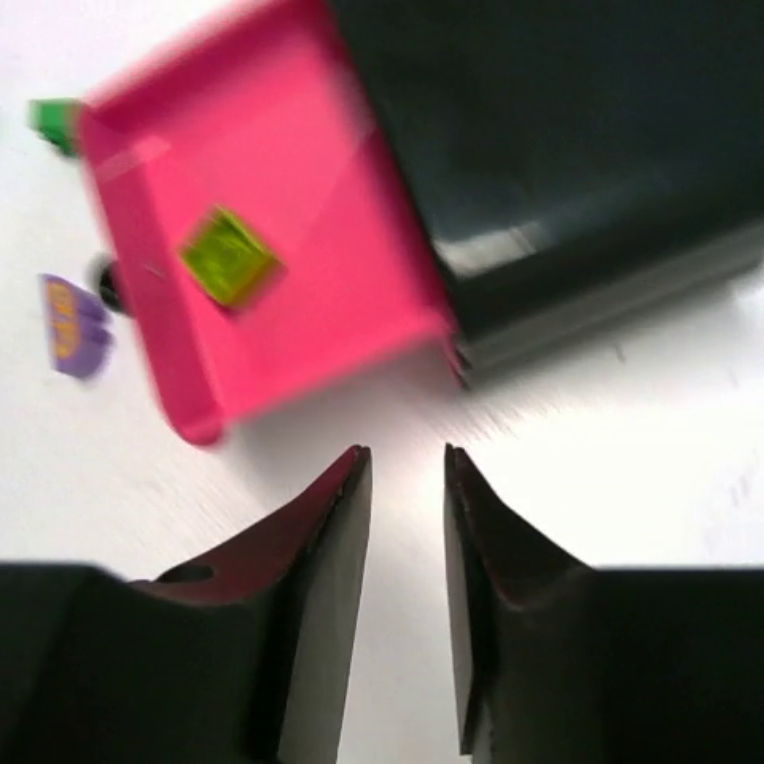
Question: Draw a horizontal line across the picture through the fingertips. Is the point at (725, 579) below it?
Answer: Yes.

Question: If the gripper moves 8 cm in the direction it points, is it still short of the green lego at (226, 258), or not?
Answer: yes

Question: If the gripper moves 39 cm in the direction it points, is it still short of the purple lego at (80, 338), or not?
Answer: no

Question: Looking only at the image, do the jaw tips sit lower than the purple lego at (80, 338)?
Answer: Yes.

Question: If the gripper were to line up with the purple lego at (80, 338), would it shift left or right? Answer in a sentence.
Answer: To reach the purple lego at (80, 338), the hand has to go left.

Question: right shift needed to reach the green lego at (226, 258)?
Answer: no

